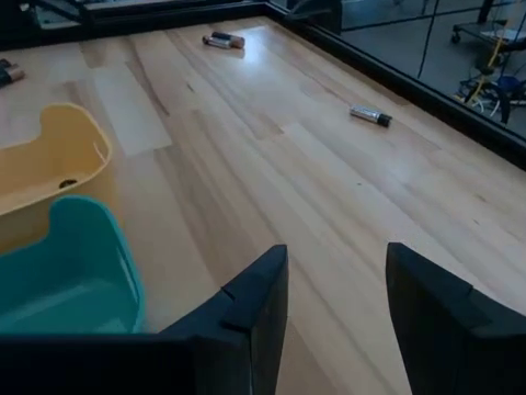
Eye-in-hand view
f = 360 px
jaw alignment to the teal tray seen at column 58, row 286: 14 centimetres to the left, then 6 centimetres down
